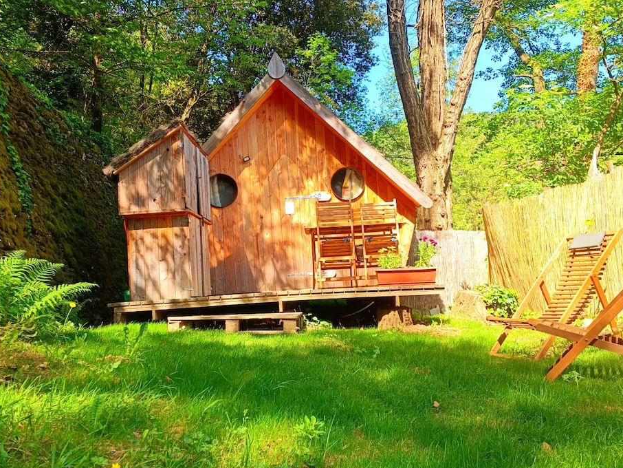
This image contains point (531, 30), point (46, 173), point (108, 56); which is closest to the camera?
point (46, 173)

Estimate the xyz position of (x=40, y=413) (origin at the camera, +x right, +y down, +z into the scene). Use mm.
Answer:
(-1357, 901, 2394)

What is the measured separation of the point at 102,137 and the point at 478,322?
909cm

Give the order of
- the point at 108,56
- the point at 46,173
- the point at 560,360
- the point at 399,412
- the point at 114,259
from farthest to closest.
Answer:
the point at 108,56 > the point at 114,259 > the point at 46,173 > the point at 560,360 > the point at 399,412

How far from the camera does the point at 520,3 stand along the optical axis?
1844 centimetres

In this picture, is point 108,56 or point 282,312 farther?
point 108,56

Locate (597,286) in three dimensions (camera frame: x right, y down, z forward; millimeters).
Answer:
(2992, 553, 4992)

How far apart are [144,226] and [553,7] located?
12843 millimetres

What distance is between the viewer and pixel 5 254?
18.7ft

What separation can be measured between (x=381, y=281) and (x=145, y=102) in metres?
12.8

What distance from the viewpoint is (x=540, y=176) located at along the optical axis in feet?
54.0

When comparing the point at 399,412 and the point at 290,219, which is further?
the point at 290,219

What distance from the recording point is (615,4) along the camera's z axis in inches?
495

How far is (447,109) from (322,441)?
427 inches

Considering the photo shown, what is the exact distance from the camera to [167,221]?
288 inches

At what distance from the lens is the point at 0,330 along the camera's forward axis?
394 cm

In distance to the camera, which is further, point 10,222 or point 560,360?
point 10,222

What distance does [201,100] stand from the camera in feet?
57.8

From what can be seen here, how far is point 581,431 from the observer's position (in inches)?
108

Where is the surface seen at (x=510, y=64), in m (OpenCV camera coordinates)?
(8.86, -7.53, 21.43)

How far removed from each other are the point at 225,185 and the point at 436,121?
5408 mm

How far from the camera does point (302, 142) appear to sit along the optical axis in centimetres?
1052

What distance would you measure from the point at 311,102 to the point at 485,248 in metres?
5.55
